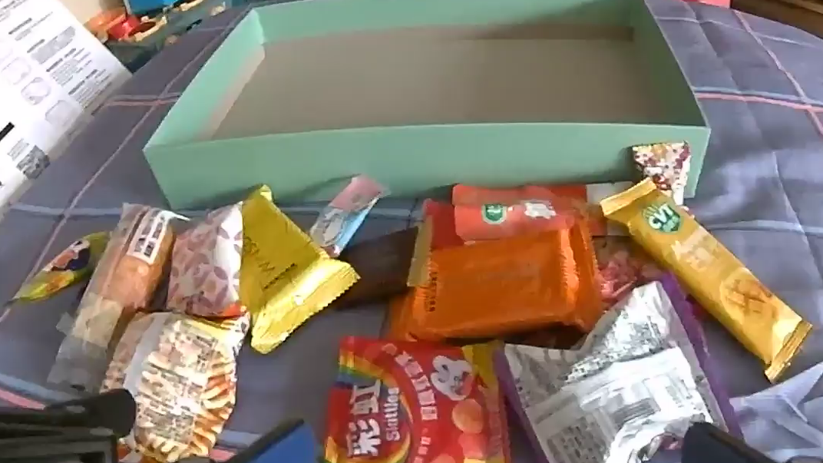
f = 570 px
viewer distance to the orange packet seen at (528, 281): 29.0 centimetres
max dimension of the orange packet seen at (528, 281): 9.8 centimetres
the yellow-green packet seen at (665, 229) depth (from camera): 31.1 centimetres
